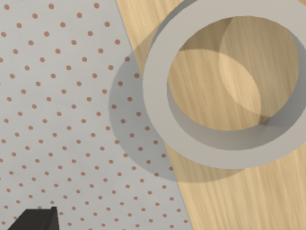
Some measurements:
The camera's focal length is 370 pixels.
1. I'd like to know the distance between the surface at (33, 73) and the surface at (282, 203).
about 18.7 centimeters
2. At what distance from the camera does the surface at (33, 73) appear?
about 22.8 centimeters
3. does the camera sit more than 40 centimeters from the surface at (223, 86)
no
4. Distance of the surface at (100, 14) from the lens?
about 21.0 centimeters
5. Estimate how far from the lens the surface at (173, 216) is.
about 27.0 centimeters
